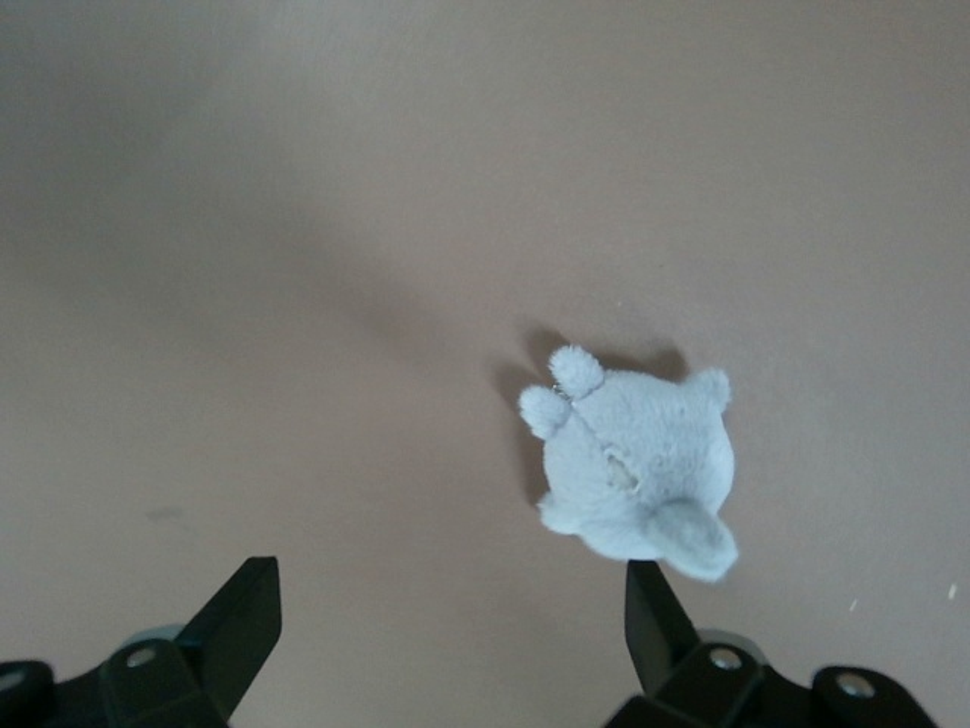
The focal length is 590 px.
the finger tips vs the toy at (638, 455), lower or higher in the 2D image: lower
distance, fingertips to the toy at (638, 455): 12 cm
